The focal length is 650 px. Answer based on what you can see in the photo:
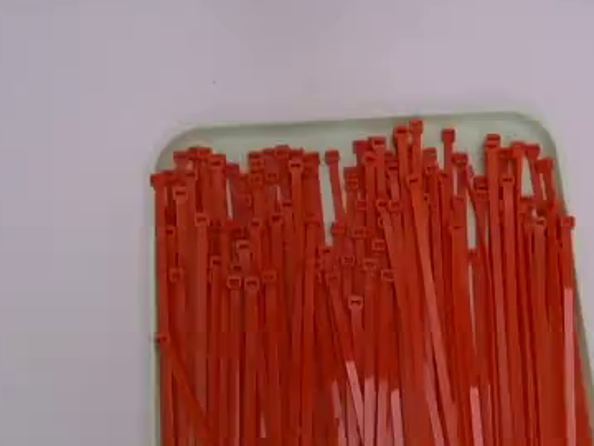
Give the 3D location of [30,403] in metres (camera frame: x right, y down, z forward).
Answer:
(-0.159, 0.108, 0.391)

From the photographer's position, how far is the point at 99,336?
1.320 ft

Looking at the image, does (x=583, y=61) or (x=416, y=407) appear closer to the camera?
(x=416, y=407)

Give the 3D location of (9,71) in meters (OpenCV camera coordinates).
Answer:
(-0.195, -0.102, 0.469)

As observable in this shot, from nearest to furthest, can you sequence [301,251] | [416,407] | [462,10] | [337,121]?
[416,407] → [301,251] → [337,121] → [462,10]

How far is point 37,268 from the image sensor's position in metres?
0.42

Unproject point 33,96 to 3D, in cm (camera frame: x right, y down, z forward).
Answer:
(-17.6, -8.4, 46.2)

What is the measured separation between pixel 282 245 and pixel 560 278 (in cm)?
17.6

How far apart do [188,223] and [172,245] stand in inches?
0.67

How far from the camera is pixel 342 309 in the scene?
392 millimetres

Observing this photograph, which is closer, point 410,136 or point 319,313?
point 319,313

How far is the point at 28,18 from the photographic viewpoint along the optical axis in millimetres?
483

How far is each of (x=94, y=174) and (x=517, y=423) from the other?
0.31m

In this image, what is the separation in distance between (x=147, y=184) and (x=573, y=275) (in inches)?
10.99

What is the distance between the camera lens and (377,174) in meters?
0.42

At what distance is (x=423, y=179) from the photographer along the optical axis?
417 millimetres

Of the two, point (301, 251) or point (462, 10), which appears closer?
point (301, 251)

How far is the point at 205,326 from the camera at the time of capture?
39.2 cm

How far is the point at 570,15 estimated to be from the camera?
46.4 cm

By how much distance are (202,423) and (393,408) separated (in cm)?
11.3

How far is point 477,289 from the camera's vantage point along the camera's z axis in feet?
1.29

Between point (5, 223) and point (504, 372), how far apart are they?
328 millimetres

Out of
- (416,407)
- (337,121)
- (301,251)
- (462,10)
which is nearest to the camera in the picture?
(416,407)
